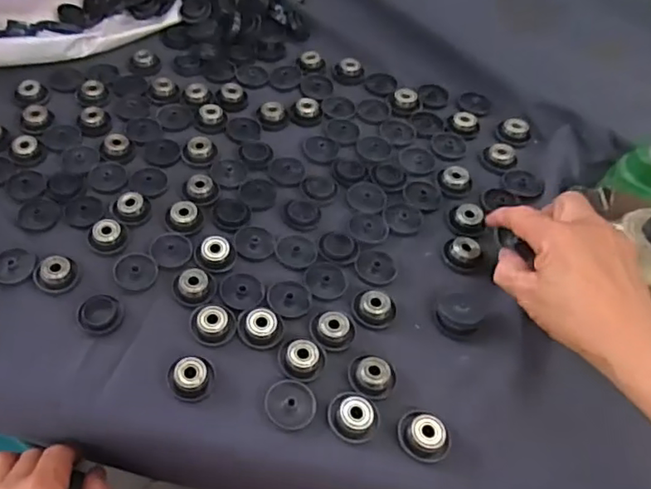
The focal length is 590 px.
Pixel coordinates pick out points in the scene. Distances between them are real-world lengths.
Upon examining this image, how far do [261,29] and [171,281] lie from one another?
33.3 cm

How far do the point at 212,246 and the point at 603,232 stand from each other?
0.267m

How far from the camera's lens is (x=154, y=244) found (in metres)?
0.456

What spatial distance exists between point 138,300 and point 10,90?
0.928 ft

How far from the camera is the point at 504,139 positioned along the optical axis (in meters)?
0.601

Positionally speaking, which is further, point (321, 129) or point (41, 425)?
point (321, 129)

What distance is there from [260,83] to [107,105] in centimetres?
15.6

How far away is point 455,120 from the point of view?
602mm

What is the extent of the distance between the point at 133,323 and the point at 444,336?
23.0cm

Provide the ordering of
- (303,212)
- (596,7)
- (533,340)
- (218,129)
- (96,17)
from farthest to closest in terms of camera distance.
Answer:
(596,7) > (96,17) > (218,129) > (303,212) > (533,340)

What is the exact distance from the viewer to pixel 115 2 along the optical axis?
626 millimetres

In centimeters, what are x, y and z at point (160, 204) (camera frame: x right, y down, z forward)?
(-14.0, -3.4, 48.1)

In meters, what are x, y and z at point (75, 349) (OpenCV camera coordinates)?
(-0.176, 0.074, 0.390)

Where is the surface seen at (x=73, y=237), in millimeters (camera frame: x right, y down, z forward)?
(-204, -6, 449)

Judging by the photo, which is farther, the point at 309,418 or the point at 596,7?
the point at 596,7

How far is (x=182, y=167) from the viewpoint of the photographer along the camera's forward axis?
1.691 ft

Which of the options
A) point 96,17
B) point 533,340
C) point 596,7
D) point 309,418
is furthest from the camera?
point 596,7

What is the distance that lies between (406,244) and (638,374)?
0.626ft

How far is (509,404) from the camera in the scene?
0.427m

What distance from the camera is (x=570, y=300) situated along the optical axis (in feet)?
1.308

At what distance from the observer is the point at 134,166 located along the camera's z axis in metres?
0.508

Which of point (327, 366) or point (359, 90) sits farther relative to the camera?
point (359, 90)

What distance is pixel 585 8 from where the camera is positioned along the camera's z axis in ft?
2.514
